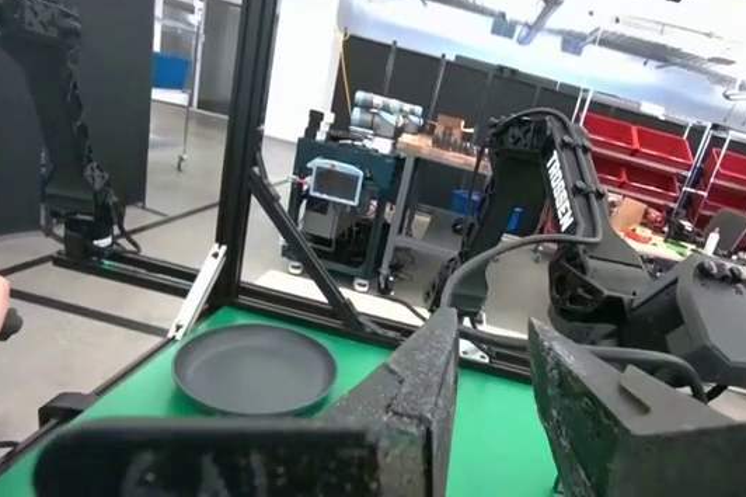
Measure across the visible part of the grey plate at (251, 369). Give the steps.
Actual span ~ 18.5 cm
Opposite edges: (173, 369), (335, 369)
Span in the image = 335 - 173 = 162 px
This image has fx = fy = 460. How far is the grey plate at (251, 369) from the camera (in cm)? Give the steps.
Depth = focal length * actual span / span in the image = 460 * 18.5 / 162 = 52.5 cm
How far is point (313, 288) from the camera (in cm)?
82.5
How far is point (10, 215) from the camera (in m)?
2.27
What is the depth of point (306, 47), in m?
4.27
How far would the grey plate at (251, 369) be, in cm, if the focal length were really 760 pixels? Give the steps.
Depth = focal length * actual span / span in the image = 760 * 18.5 / 162 = 86.8 cm
